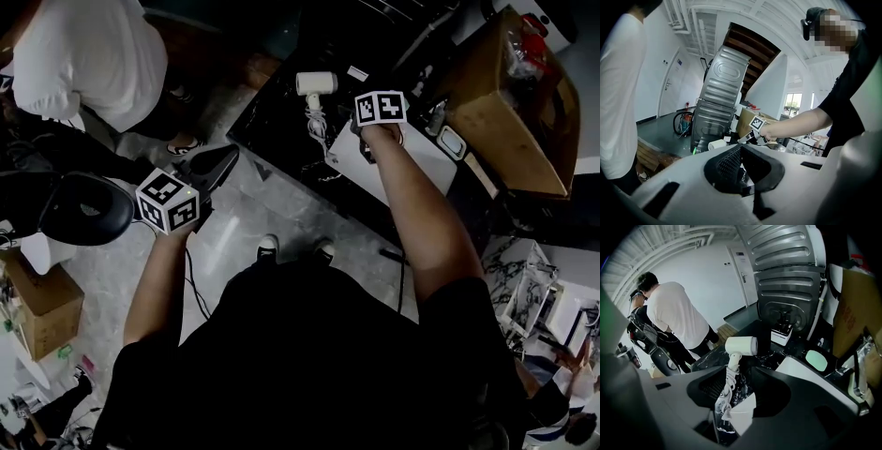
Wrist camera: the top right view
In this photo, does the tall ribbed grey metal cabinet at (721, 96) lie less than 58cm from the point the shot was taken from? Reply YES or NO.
NO.
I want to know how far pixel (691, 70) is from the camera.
225.2cm.
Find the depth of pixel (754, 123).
35.2cm.
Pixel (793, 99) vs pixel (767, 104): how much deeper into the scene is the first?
154.1cm.
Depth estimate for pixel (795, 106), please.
283.9cm.
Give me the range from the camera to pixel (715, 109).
82.9cm.
